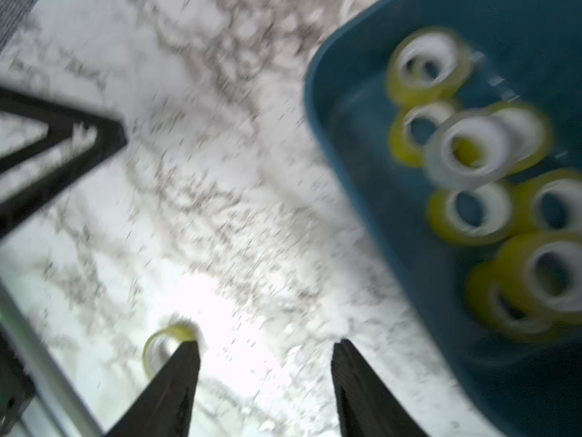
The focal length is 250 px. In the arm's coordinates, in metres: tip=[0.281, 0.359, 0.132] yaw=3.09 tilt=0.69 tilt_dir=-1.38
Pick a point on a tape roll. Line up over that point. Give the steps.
Tape roll: pixel (433, 45)
Going straight down, the gripper lands at: (294, 313)
Gap right in the picture: about 0.110 m
Gap up in the picture: about 0.186 m
Picture right, in the arm's axes = (cos(yaw), sin(yaw)) = (cos(3.09), sin(3.09)) = (-0.999, 0.052)
Picture up, in the arm's axes = (-sin(yaw), cos(yaw)) = (-0.052, -0.999)
Move = gap right * picture right + gap up * picture up = 0.110 * (-0.999, 0.052) + 0.186 * (-0.052, -0.999) = (-0.120, -0.180) m
Target = tip + move = (0.281, 0.359) + (-0.120, -0.180) = (0.161, 0.179) m
Distance to move = sqrt((-0.120)^2 + (-0.180)^2) = 0.216 m
Lined up already (within 0.02 m)? 0.216 >= 0.02, so no
